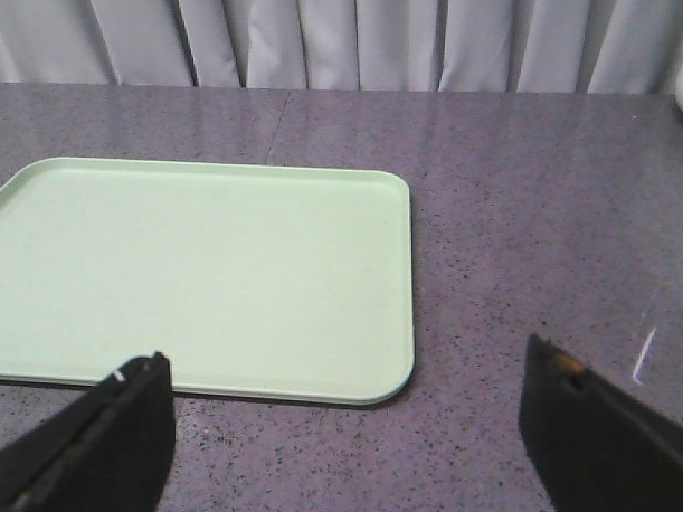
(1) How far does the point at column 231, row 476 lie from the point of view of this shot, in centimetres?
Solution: 30.7
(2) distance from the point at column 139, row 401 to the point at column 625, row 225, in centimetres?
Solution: 48.3
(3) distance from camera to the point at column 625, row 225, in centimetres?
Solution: 48.7
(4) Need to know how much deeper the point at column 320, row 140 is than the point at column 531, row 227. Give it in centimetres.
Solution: 13.1
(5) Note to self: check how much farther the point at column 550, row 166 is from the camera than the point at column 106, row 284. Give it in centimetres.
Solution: 15.2
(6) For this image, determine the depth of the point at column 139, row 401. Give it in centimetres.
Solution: 9.9
